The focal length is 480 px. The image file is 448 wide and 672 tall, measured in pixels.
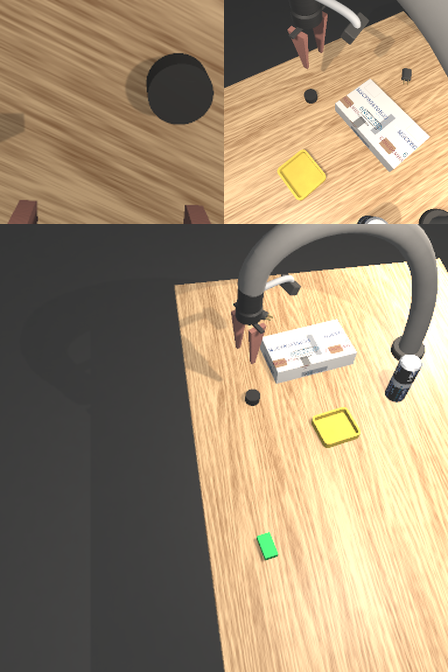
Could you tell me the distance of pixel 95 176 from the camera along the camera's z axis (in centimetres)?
33.4

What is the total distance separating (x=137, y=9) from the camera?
0.943 ft

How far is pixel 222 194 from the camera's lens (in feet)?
1.104

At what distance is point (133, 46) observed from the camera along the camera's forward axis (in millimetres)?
296

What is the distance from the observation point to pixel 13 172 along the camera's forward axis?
1.096 feet

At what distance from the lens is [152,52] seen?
0.976 feet
